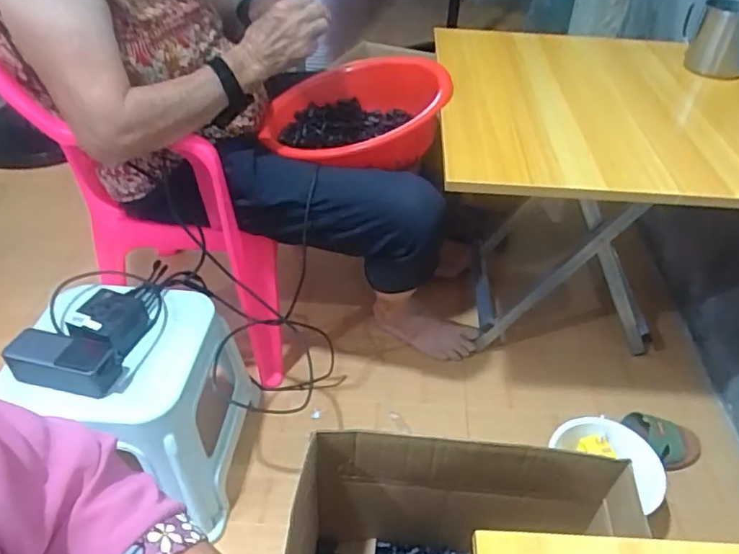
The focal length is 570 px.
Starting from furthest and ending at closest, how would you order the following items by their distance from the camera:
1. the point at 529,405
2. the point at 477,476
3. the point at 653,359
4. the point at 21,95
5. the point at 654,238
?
the point at 654,238 → the point at 653,359 → the point at 529,405 → the point at 21,95 → the point at 477,476

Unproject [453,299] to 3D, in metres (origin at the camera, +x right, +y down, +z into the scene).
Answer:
(0.194, 0.052, 1.305)

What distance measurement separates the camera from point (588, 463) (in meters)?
0.652

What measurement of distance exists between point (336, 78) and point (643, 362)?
85.8cm

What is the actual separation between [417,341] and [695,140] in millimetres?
683

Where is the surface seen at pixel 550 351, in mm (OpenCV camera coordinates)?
(383, 157, 1192)

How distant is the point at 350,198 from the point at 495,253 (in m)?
0.634

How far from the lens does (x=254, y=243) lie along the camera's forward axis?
997 millimetres

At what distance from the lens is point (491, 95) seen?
115.9 centimetres

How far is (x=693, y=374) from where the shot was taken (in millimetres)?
1161

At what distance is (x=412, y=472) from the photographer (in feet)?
2.330

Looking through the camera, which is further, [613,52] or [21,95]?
[613,52]

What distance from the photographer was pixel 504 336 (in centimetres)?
123.4

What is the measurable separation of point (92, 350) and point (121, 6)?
1.522ft

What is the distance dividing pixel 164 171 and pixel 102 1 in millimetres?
231

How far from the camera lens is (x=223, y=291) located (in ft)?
3.510

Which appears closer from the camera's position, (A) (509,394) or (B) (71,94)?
(B) (71,94)

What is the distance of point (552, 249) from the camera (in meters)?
1.342

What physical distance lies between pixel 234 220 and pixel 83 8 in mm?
338

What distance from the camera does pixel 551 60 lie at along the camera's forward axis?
1.172 m

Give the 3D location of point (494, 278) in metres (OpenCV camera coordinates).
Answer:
(0.315, 0.004, 1.417)

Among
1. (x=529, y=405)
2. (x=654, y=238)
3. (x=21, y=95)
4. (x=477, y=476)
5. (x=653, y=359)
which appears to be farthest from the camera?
(x=654, y=238)

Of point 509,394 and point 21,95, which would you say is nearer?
point 21,95
